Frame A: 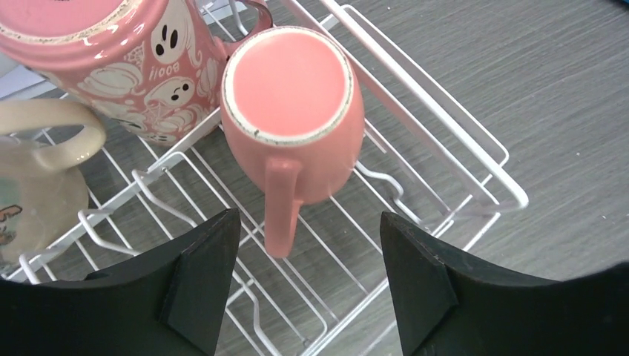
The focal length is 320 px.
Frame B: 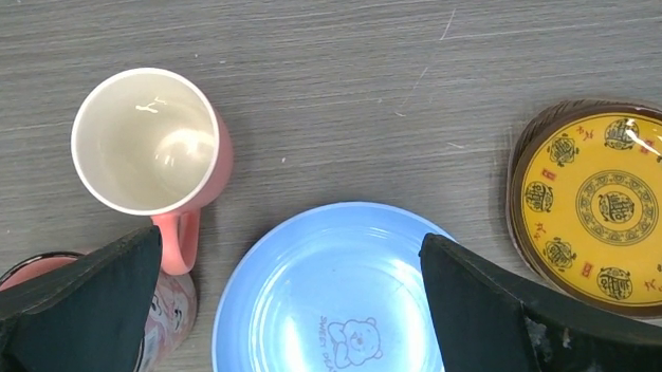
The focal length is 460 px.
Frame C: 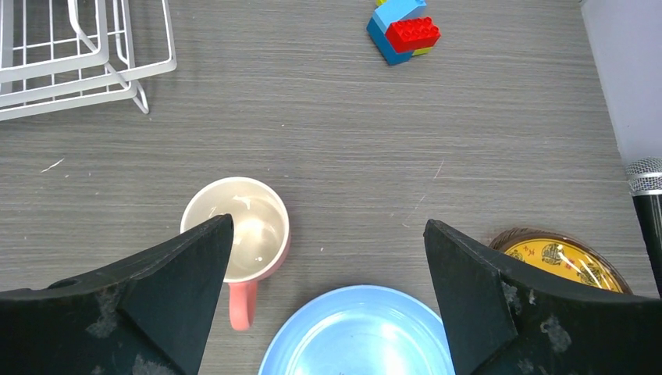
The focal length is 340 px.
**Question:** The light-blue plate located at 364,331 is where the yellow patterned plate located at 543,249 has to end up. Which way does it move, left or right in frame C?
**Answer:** Left

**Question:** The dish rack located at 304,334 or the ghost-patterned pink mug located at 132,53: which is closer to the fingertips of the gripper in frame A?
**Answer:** The ghost-patterned pink mug

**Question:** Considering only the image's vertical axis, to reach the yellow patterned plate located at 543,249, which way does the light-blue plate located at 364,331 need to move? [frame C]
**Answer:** Up

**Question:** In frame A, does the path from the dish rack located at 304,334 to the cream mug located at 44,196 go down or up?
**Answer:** Up

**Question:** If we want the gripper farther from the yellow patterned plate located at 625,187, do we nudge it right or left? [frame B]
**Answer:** Left

